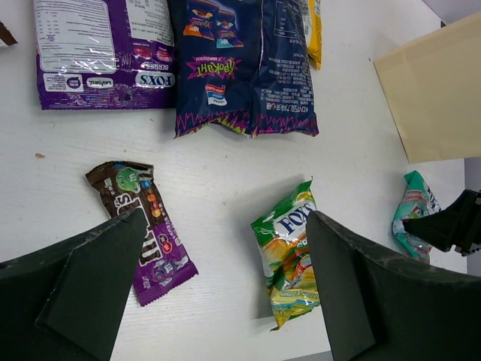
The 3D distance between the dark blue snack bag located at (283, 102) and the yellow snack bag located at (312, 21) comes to 0.154 m.
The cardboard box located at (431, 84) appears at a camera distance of 0.465 m.
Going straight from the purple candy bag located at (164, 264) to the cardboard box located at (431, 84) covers 0.482 m.
